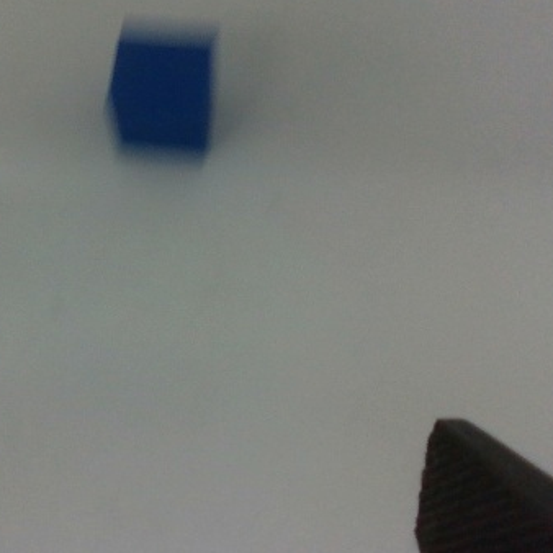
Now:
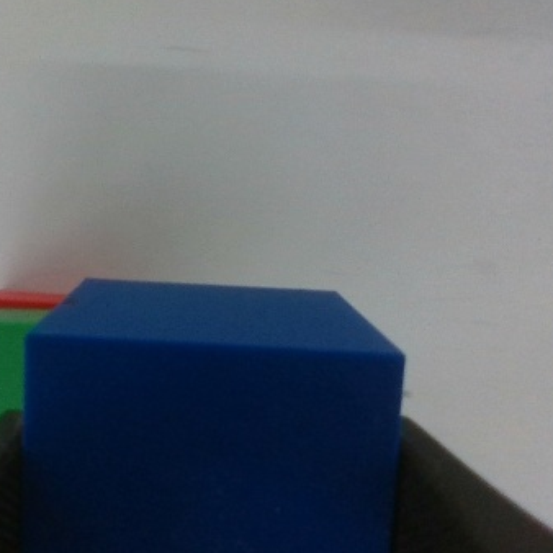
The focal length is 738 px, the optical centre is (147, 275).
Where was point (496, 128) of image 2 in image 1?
[76, 223]
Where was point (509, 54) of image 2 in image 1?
[89, 176]
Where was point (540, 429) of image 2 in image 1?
[88, 440]
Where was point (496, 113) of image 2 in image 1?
[77, 213]
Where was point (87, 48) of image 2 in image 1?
out of view
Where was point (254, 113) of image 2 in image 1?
out of view
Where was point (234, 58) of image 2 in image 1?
out of view
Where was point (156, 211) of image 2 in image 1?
out of view
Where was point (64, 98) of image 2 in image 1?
out of view
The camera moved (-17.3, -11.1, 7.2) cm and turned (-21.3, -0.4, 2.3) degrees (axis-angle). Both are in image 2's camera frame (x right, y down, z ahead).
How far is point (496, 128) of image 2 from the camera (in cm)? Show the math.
In image 1: (76, 223)
Lens distortion: small
With the camera's turn undone = (76, 223) rotated by (21.3, 0.4, -2.3) degrees = (66, -71)
Shift in x = 66 − 496 = -430 px
Pixels from centre = 66 − 147 = -81 px
Depth = (focal length × move right − pixels from centre × move ahead) ÷ shift = (738 × (-17.3) − (-81) × 7.2) ÷ (-430) = (-12767.4 − (-583.2)) ÷ (-430) = -12184.2 ÷ (-430) = 28.3 cm
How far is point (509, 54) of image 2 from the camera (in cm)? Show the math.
In image 1: (89, 176)
Lens distortion: small
With the camera's turn undone = (89, 176) rotated by (21.3, 0.4, -2.3) degrees = (76, -130)
Shift in x = 76 − 509 = -433 px
Pixels from centre = 76 − 147 = -71 px
Depth = (focal length × move right − pixels from centre × move ahead) ÷ shift = (738 × (-17.3) − (-71) × 7.2) ÷ (-433) = (-12767.4 − (-511.2)) ÷ (-433) = -12256.2 ÷ (-433) = 28.3 cm
